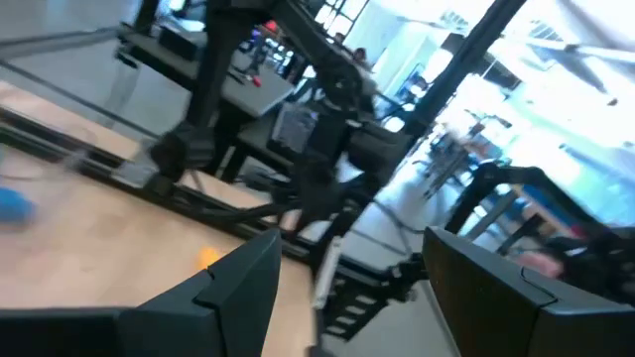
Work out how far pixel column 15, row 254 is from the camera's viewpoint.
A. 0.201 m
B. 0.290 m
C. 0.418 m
C.
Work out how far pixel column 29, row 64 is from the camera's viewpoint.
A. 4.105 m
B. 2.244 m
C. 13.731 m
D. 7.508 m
B.
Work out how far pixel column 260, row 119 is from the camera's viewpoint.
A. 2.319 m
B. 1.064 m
B.
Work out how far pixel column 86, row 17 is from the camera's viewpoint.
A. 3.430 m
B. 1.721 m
A.
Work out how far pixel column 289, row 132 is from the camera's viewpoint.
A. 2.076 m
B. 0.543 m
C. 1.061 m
C.
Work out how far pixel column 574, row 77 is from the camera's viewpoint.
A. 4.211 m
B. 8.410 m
A.
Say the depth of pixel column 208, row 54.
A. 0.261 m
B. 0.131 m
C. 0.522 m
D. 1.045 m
C.
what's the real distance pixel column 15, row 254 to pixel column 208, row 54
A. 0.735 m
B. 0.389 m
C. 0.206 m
B.
